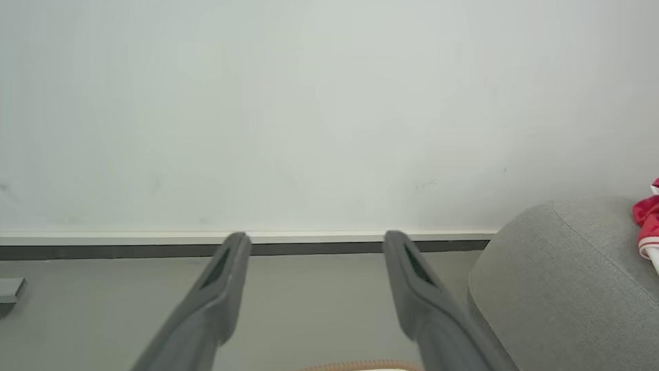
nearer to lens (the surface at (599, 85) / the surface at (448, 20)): The surface at (448, 20).
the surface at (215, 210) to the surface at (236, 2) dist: 0.39m.
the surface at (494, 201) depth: 0.87m.
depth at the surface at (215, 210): 0.69m.
